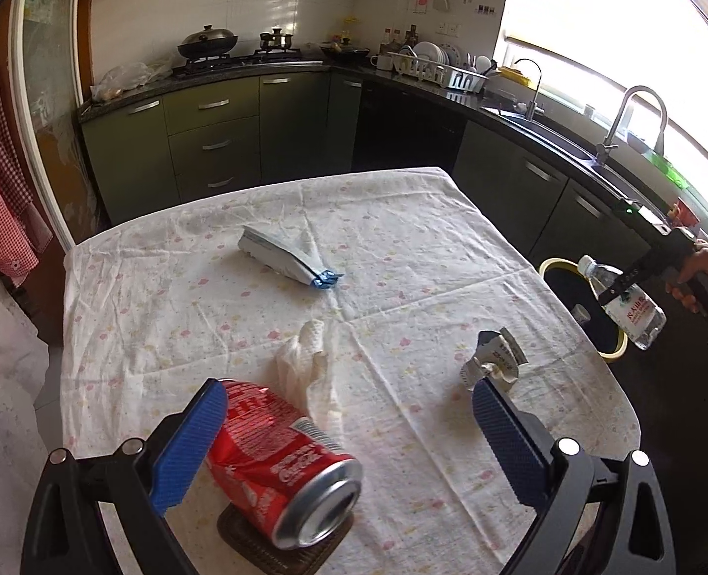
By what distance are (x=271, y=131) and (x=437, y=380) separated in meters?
1.515

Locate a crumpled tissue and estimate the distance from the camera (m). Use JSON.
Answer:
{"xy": [304, 364], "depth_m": 0.213}

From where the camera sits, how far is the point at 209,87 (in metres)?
1.029

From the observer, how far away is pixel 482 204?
0.963 metres

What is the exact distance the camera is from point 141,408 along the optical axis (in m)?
0.194

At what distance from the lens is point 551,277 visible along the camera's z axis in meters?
0.507

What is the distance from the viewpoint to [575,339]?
1.002 feet

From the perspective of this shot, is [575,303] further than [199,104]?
No

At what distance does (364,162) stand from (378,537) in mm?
1488

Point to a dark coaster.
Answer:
[295, 561]

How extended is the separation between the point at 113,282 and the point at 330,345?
0.881 feet

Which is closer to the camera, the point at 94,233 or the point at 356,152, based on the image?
the point at 94,233

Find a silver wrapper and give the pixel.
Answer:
[492, 359]

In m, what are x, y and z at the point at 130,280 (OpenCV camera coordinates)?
(-0.258, -0.011, 0.283)

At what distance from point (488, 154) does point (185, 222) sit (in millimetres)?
908

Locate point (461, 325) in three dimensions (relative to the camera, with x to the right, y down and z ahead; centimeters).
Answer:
(11.1, 3.9, 30.0)

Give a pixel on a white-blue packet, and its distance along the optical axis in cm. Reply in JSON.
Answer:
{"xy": [285, 258], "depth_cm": 30.5}

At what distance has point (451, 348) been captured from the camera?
28.0 centimetres

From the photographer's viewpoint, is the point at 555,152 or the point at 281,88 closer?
the point at 555,152

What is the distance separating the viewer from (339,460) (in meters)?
0.128

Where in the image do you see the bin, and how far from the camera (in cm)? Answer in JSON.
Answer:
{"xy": [553, 266], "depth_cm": 49.5}

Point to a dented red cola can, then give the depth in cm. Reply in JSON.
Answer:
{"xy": [280, 463], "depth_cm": 12.3}

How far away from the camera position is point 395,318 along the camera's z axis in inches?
11.66
